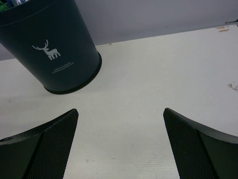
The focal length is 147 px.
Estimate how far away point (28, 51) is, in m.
0.341
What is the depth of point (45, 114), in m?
0.439
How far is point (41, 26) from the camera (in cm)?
31.2
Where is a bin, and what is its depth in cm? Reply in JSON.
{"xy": [55, 48], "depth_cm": 35.5}
